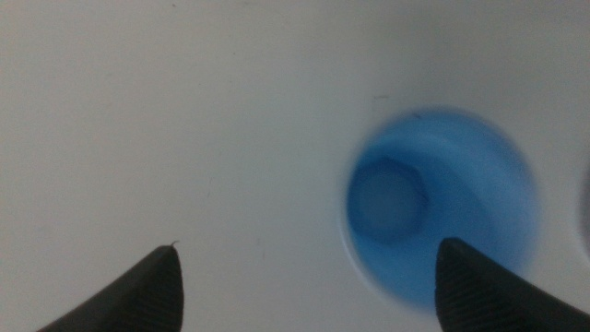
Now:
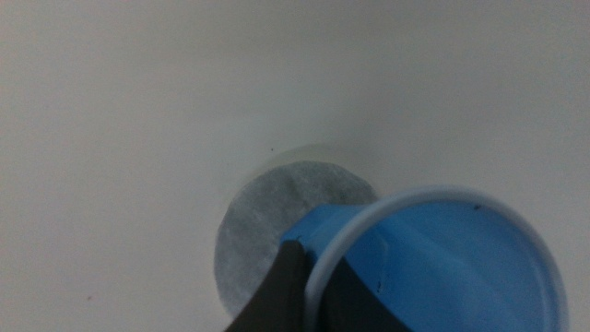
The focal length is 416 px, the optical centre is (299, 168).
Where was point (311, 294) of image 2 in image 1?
on the gripper
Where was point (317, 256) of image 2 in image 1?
on the gripper
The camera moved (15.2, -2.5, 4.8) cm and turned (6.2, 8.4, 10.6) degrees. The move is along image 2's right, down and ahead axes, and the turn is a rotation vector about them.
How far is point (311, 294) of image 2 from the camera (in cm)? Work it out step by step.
In image 1: it moves with the camera, so can't triangulate
Depth ≈ 9.1 cm
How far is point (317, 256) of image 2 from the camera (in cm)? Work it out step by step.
In image 1: it moves with the camera, so can't triangulate
Depth ≈ 10.5 cm
